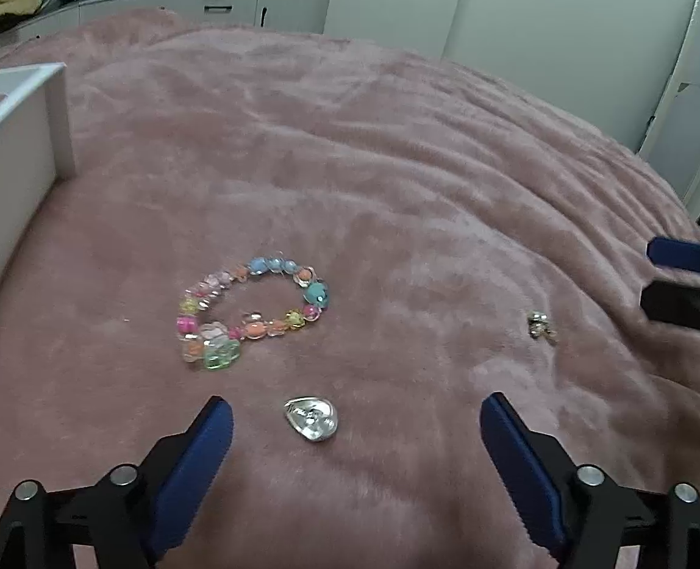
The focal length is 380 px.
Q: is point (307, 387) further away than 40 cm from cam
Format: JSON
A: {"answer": false}
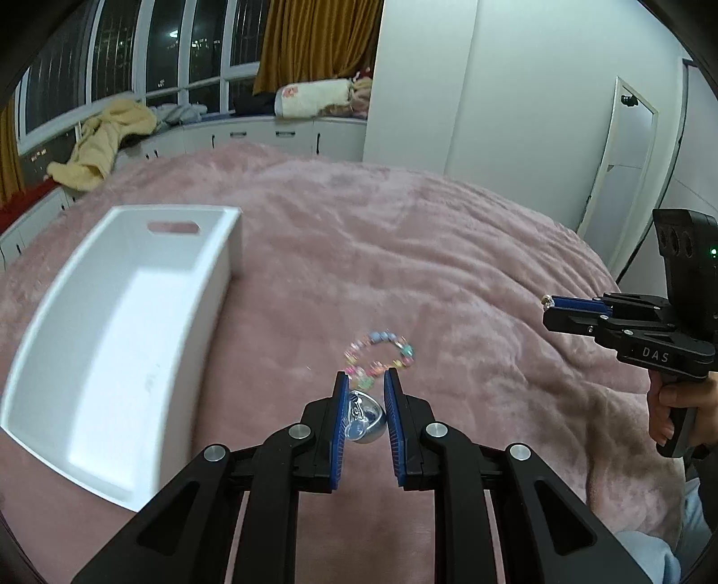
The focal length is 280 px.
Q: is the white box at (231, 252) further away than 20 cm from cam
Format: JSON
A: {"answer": true}
